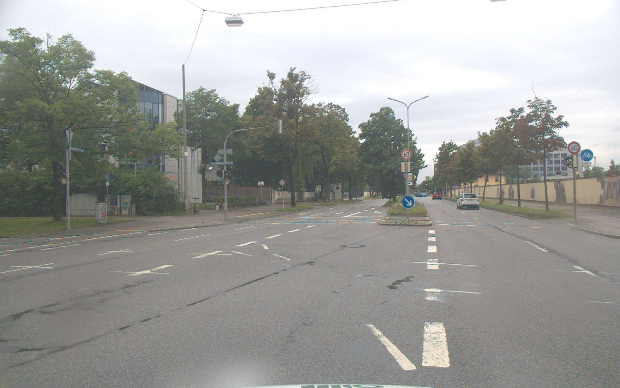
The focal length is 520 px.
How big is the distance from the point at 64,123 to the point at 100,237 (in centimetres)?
1102

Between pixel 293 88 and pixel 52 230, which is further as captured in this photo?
pixel 293 88

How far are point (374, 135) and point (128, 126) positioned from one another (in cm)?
3757

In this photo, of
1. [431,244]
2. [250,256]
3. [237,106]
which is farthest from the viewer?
[237,106]

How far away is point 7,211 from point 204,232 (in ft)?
86.6

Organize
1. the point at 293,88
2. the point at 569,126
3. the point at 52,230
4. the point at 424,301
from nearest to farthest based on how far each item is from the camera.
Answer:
the point at 424,301, the point at 52,230, the point at 569,126, the point at 293,88

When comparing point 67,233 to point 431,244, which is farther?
point 67,233

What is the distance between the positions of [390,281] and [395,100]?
43.8 metres

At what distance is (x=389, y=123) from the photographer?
6103cm

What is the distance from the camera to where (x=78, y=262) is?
13246 mm

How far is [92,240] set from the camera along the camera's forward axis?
21.5 m

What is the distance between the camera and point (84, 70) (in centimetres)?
2727

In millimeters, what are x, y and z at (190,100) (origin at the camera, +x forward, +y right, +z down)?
(50555, -12124, -8321)

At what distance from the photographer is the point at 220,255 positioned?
1363cm

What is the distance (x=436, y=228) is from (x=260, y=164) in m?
49.1

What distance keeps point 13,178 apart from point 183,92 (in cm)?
1531

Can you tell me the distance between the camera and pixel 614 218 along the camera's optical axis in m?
26.5

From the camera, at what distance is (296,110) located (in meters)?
51.7

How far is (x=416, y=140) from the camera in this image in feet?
216

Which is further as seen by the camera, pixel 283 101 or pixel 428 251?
pixel 283 101

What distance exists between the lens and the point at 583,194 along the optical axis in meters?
43.4

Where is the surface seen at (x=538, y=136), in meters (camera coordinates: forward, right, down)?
(30.61, 13.14, -3.02)

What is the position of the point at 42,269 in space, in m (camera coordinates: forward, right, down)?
(12.19, -6.37, 1.74)
